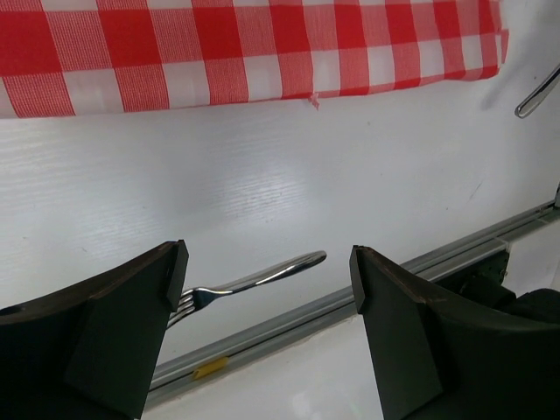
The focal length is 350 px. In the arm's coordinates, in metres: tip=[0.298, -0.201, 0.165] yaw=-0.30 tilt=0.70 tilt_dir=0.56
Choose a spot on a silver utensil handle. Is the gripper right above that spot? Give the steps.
Silver utensil handle: at (294, 266)
Spot straight below the gripper: (181, 171)
Gap right in the picture ≈ 0.109 m
Gap up in the picture ≈ -0.117 m
Picture right, in the arm's axes = (cos(yaw), sin(yaw)) = (cos(-0.30), sin(-0.30)) = (0.955, -0.296)
Picture up, in the arm's axes = (-sin(yaw), cos(yaw)) = (0.296, 0.955)
Move = gap right × picture right + gap up × picture up = 0.109 × (0.955, -0.296) + (-0.117) × (0.296, 0.955) = (0.069, -0.144) m
Target = tip + move = (0.298, -0.201) + (0.069, -0.144) = (0.367, -0.345) m
Distance to move = √(0.069² + (-0.144)²) = 0.160 m
Lined up (within 0.02 m)? 0.160 ≥ 0.02, so no
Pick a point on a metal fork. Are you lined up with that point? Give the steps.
Metal fork: at (195, 299)
Spot straight below the gripper: (181, 171)
Gap right in the picture ≈ 0.002 m
Gap up in the picture ≈ -0.126 m
Picture right, in the arm's axes = (cos(yaw), sin(yaw)) = (cos(-0.30), sin(-0.30)) = (0.955, -0.296)
Picture up, in the arm's axes = (-sin(yaw), cos(yaw)) = (0.296, 0.955)
Move = gap right × picture right + gap up × picture up = 0.002 × (0.955, -0.296) + (-0.126) × (0.296, 0.955) = (-0.035, -0.121) m
Target = tip + move = (0.298, -0.201) + (-0.035, -0.121) = (0.263, -0.322) m
Distance to move = √((-0.035)² + (-0.121)²) = 0.126 m
Lined up (within 0.02 m)? 0.126 ≥ 0.02, so no
